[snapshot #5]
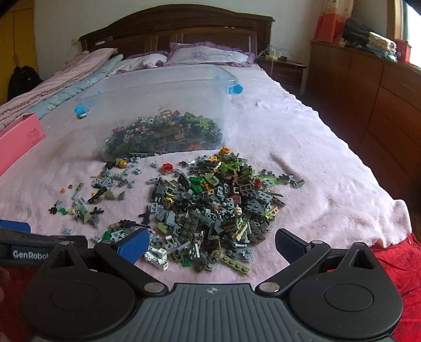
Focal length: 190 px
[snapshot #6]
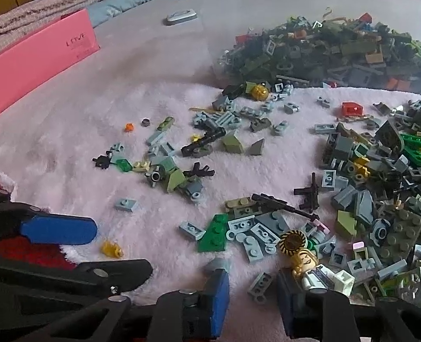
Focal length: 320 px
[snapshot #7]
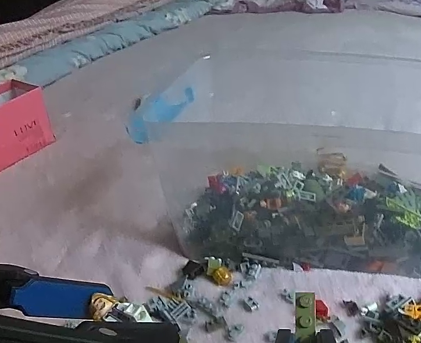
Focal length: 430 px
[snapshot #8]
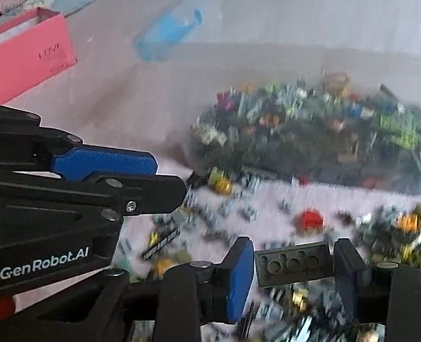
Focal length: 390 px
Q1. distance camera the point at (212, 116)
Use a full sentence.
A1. The distance from the camera to the point at (212, 116) is 0.34 metres.

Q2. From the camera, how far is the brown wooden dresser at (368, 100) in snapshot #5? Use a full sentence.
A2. The depth at the brown wooden dresser at (368, 100) in snapshot #5 is 0.93 metres.

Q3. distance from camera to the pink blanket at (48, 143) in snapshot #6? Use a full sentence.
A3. The pink blanket at (48, 143) in snapshot #6 sits 0.33 metres from the camera.

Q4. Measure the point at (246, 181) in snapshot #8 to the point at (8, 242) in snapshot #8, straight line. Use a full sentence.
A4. Between the point at (246, 181) in snapshot #8 and the point at (8, 242) in snapshot #8, the distance is 0.28 metres.

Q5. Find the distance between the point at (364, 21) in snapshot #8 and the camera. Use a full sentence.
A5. In camera coordinates, the point at (364, 21) in snapshot #8 has a depth of 0.38 metres.

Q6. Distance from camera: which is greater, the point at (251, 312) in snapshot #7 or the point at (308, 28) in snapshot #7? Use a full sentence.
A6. Ranking the point at (251, 312) in snapshot #7 and the point at (308, 28) in snapshot #7 by depth, the farther comes out as the point at (308, 28) in snapshot #7.

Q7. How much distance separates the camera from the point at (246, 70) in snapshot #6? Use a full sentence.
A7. Along the camera's viewing axis, the point at (246, 70) in snapshot #6 is 0.31 metres out.

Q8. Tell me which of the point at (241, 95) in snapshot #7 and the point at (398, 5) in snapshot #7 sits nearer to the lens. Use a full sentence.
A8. When the point at (241, 95) in snapshot #7 and the point at (398, 5) in snapshot #7 are compared by distance to the camera, the closer is the point at (241, 95) in snapshot #7.

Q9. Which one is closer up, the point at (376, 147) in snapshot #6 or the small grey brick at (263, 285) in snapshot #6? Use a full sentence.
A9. Between the small grey brick at (263, 285) in snapshot #6 and the point at (376, 147) in snapshot #6, the nearer to the camera turns out to be the small grey brick at (263, 285) in snapshot #6.

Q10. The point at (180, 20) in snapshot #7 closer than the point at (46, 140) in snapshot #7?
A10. nope

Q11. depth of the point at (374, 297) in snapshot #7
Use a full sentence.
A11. The depth of the point at (374, 297) in snapshot #7 is 0.32 metres.

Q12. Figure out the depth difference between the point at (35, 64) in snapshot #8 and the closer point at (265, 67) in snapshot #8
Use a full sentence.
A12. The front-to-back separation from the point at (265, 67) in snapshot #8 back to the point at (35, 64) in snapshot #8 is 0.33 metres.

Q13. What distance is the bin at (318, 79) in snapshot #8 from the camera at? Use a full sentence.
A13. The distance from the camera to the bin at (318, 79) in snapshot #8 comes out to 0.27 metres.

